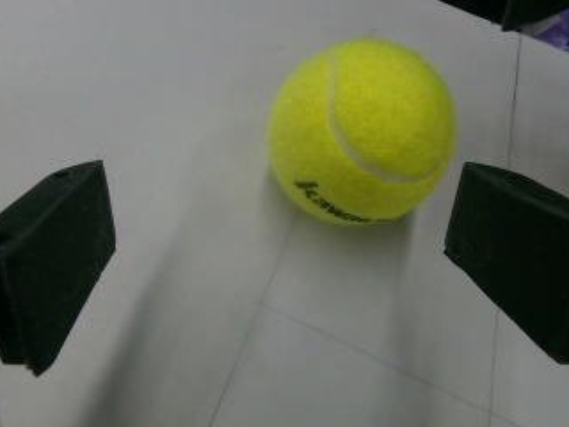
- How much is the width of the yellow tennis ball at 361,132?
- 2.4 inches
- Camera-to-yellow tennis ball at 361,132 range?
- 4.5 inches
